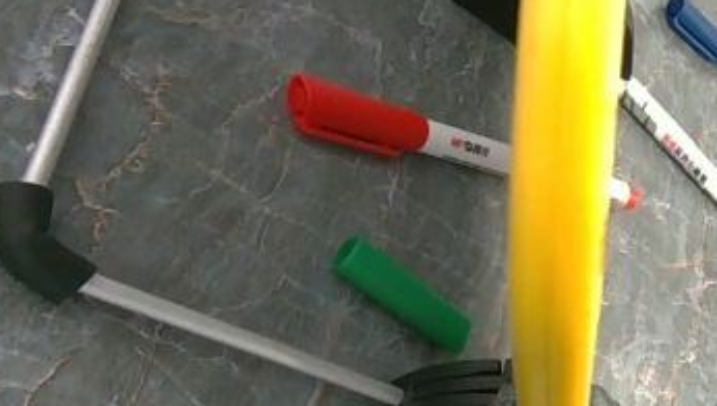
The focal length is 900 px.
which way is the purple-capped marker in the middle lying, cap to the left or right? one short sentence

The marker in the middle has a red cap, not purple, and its cap end is to the left.

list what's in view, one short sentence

There are markers, loose-looking caps, metal rods with a black elbow joint, some black parts and a blurry upright bar on a veined stone-like surface.

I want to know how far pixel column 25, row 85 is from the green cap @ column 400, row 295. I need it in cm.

Close to 9.9 centimetres.

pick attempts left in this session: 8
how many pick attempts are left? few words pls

8 pick attempts

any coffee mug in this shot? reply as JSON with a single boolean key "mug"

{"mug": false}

